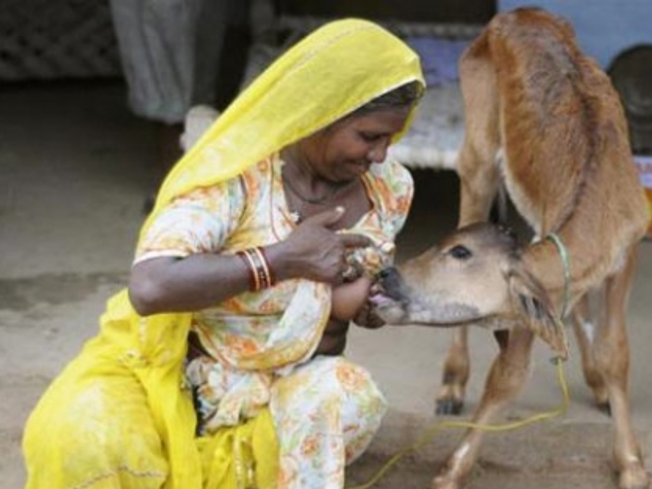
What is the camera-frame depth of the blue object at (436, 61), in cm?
759.8
